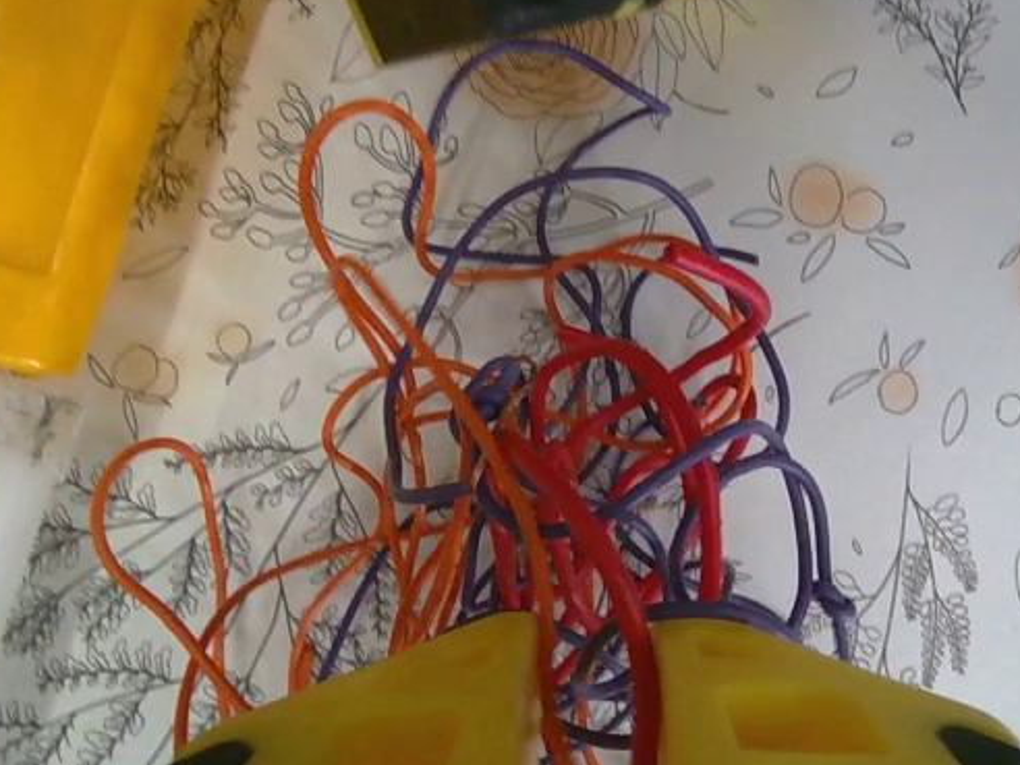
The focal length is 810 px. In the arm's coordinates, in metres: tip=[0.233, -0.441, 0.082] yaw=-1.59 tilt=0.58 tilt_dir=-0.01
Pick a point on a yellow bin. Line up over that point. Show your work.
Yellow bin: at (54, 86)
Going straight down, the gripper lands at: (592, 597)
Error right in the image ≈ -0.086 m
Error up in the image ≈ 0.082 m
Image right, in the arm's axes = (cos(yaw), sin(yaw)) = (cos(-1.59), sin(-1.59)) = (-0.019, -1.000)
Image up, in the arm's axes = (-sin(yaw), cos(yaw)) = (1.000, -0.019)
Move = error right · image right + error up · image up = -0.086 · (-0.019, -1.000) + 0.082 · (1.000, -0.019) = (0.084, 0.084) m
New position = tip + move = (0.233, -0.441) + (0.084, 0.084) = (0.317, -0.357) m
Length of the move = √(0.084² + 0.084²) = 0.119 m
Lined up already (within 0.02 m)? 0.119 ≥ 0.02, so no
